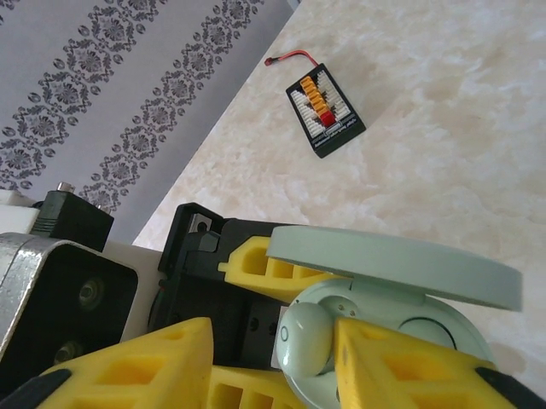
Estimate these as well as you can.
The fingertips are 23.7 centimeters off the tabletop.
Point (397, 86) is 0.0 centimeters above the tabletop.
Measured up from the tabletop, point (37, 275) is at 28.5 centimeters.
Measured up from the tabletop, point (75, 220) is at 27.6 centimeters.
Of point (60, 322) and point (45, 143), point (45, 143) is lower.
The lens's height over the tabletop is 31.9 centimeters.
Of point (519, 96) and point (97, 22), point (519, 96) is lower.
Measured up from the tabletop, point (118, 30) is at 19.5 centimeters.
